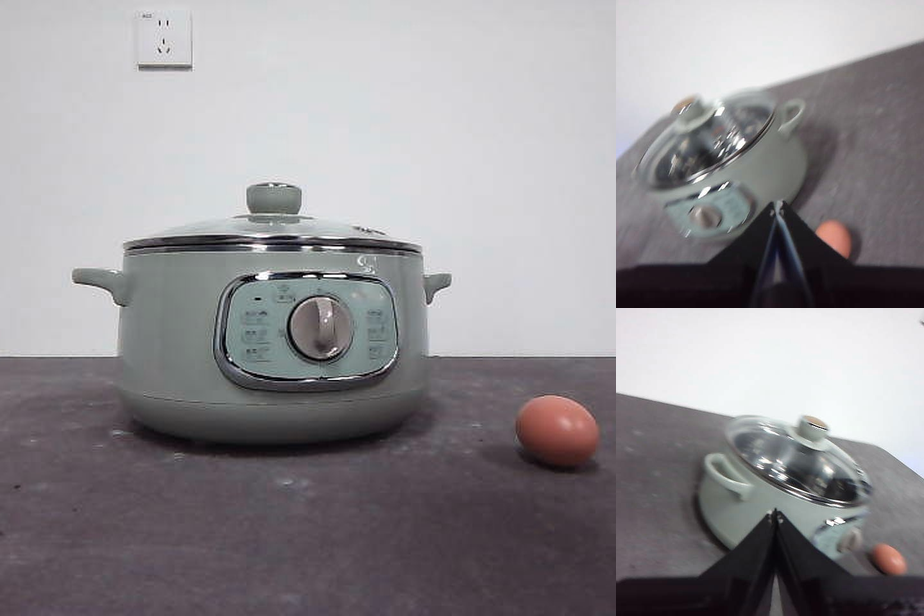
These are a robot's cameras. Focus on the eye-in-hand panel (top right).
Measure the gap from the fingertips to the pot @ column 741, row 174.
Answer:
22.8 cm
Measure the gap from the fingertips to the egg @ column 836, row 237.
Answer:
21.8 cm
